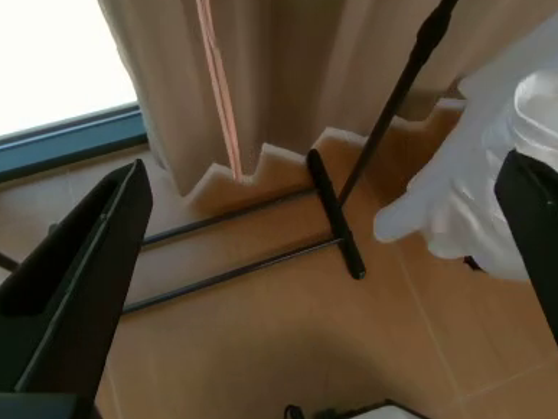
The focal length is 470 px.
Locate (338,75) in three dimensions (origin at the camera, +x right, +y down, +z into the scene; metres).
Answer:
(0.135, -0.303, 1.051)

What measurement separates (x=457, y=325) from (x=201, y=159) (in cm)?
81.5

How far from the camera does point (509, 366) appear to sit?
3.979ft

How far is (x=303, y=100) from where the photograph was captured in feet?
3.582

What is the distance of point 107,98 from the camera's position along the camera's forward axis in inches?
52.08

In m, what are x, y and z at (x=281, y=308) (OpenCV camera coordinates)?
(0.009, 0.259, 1.250)

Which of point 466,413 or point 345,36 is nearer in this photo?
point 345,36

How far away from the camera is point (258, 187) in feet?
4.507

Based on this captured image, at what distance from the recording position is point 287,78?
1042 millimetres

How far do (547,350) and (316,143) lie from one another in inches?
33.46

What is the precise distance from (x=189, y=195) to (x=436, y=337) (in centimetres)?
77.7

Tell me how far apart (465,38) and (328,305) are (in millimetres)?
741

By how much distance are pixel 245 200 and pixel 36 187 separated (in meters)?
0.595

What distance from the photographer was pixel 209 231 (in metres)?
1.320

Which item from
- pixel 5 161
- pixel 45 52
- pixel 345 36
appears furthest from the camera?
pixel 5 161

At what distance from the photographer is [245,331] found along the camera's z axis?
1.224 meters

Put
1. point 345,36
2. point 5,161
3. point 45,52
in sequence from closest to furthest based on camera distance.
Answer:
1. point 345,36
2. point 45,52
3. point 5,161

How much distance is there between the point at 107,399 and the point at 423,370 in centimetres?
78.3

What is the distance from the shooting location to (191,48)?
2.948 feet

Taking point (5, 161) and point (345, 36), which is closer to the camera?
point (345, 36)

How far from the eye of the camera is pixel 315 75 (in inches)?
39.32

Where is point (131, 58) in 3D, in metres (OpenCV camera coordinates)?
(-0.248, -0.256, 0.791)

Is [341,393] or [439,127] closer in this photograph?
[341,393]
